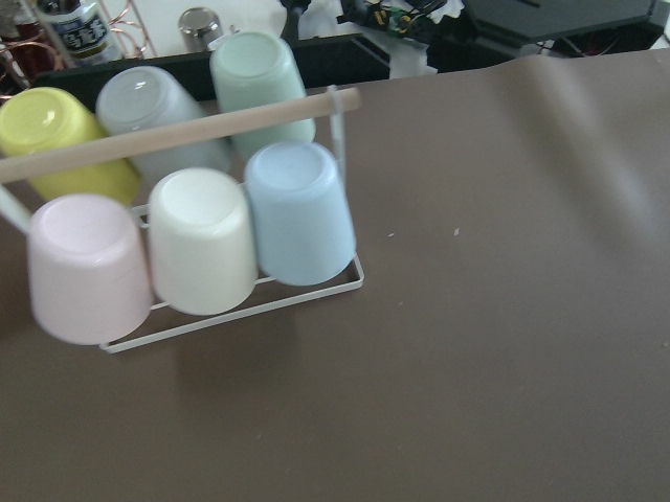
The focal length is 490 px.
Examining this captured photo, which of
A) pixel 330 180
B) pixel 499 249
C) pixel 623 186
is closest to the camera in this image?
pixel 330 180

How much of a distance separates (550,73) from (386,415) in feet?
1.381

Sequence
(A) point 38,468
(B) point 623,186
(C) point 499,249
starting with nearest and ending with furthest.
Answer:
(A) point 38,468 < (C) point 499,249 < (B) point 623,186

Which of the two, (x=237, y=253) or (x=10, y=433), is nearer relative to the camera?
(x=237, y=253)

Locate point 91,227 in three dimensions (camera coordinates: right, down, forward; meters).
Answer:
(-0.140, -0.015, 0.280)

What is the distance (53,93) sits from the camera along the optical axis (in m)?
0.314

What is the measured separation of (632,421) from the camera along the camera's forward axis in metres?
0.389

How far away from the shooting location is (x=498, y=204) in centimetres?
47.4

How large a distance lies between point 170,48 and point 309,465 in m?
0.704

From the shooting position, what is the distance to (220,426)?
382 mm

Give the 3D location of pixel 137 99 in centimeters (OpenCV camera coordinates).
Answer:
(-12.9, -10.0, 31.6)

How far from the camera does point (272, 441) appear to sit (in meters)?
0.378

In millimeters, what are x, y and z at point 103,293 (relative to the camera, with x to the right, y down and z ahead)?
(-138, 23, 289)

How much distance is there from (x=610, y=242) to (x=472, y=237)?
131 mm

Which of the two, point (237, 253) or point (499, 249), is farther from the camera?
point (499, 249)

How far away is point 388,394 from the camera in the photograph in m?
0.395

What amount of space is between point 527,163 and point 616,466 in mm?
285

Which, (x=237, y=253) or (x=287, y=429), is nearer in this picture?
(x=237, y=253)

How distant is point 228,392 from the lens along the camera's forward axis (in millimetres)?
393

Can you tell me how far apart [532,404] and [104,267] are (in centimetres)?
33.3

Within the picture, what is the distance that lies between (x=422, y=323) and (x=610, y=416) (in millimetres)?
165

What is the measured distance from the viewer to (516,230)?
18.18 inches

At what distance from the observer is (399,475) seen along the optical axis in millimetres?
369
